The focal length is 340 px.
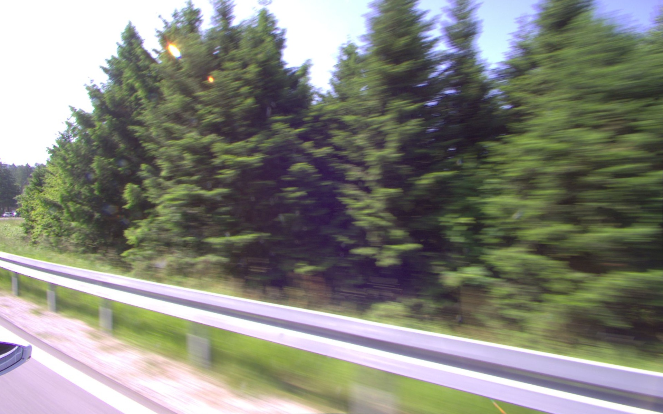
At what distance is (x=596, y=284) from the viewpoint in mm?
6378

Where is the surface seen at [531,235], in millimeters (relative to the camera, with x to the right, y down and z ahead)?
(4286, 463, 7262)

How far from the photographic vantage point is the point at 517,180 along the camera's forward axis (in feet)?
30.0

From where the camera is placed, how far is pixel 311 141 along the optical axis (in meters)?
11.6

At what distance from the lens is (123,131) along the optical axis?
58.2 ft

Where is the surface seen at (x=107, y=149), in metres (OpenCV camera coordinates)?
(-11.77, -3.22, 17.82)

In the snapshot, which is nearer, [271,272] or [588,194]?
[588,194]

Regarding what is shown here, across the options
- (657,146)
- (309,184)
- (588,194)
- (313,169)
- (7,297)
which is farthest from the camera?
(313,169)

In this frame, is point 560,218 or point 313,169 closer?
point 560,218

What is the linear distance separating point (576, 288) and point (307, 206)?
6940mm

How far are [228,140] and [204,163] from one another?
3.62ft

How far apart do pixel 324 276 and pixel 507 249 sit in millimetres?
5254

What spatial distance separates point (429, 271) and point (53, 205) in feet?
77.9

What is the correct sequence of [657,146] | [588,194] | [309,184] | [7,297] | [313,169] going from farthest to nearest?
[313,169]
[309,184]
[588,194]
[7,297]
[657,146]

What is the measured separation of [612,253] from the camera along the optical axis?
6327mm

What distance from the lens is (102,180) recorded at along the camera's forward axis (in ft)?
56.6

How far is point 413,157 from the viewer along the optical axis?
1034 cm

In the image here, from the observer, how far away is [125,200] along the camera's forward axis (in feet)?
56.3

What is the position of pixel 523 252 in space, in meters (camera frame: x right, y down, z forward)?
(4.71, 0.92, 8.35)

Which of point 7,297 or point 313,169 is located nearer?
point 7,297

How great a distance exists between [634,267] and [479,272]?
9.75 ft

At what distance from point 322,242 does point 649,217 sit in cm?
806

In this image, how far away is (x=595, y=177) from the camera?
6.80 m
